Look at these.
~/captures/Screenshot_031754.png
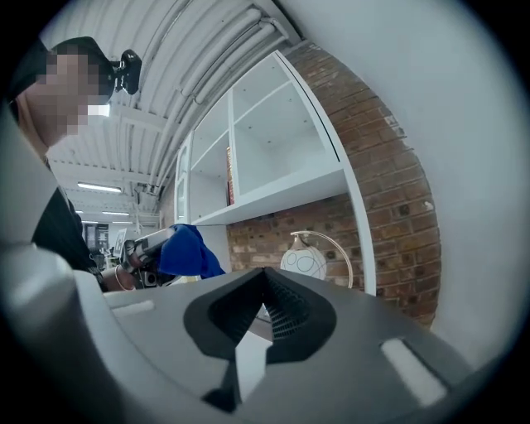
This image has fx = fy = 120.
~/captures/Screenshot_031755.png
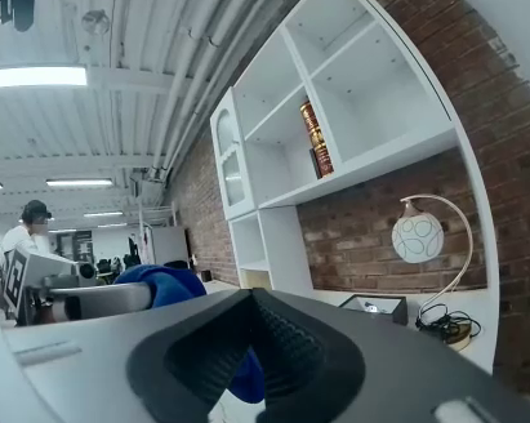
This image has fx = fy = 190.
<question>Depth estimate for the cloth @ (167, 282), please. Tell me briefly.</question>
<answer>Somewhere near 141 mm.</answer>
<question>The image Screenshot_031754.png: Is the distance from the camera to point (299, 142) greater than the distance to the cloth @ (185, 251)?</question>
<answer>Yep</answer>
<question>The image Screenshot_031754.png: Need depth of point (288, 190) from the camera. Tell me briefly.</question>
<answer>It's 285 mm away.</answer>
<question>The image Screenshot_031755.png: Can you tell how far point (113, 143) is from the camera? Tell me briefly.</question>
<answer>2528 mm or so.</answer>
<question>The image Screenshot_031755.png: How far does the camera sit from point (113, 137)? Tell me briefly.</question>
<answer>Point (113, 137) sits about 2368 mm away.</answer>
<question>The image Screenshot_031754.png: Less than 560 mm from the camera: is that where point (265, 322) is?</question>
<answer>Yep</answer>
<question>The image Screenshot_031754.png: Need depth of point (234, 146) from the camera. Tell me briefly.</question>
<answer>The camera is 403 mm from point (234, 146).</answer>
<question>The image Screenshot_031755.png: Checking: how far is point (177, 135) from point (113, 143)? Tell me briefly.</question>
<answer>~1421 mm</answer>
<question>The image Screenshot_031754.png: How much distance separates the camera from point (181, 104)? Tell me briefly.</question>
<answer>It's roughly 924 mm from the lens.</answer>
